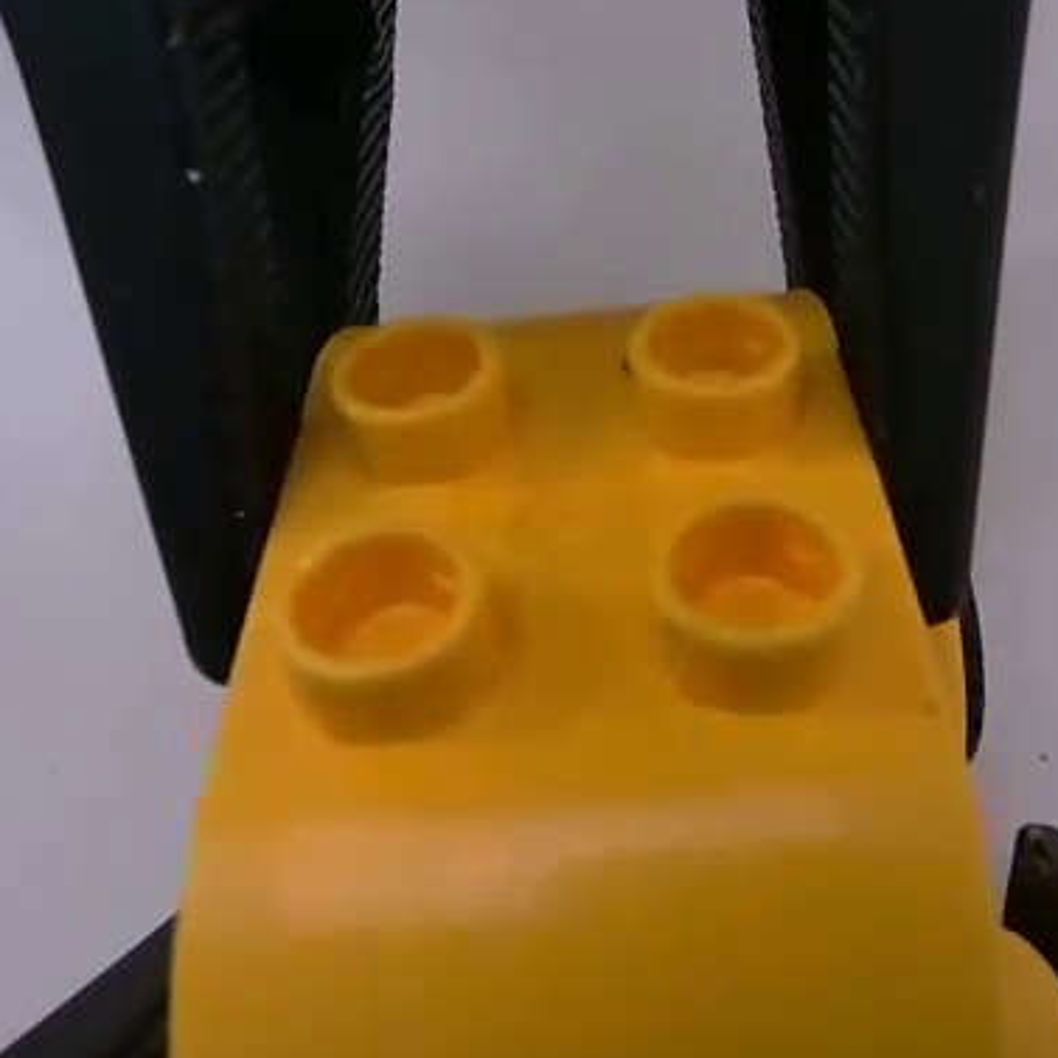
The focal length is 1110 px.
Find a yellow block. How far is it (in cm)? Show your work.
Pixel: (587, 832)
Edge pixels: (222, 735), (960, 723)
Size in pixels = sqrt((960 - 222)^2 + (735 - 723)^2) = 738 px
True size: about 3.8 cm
Distance from the camera = focal length * true size / size in pixels = 1110 * 3.8 / 738 = 5.7 cm
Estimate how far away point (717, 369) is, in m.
0.070
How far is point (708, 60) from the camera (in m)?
0.208
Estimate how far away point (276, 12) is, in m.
0.091
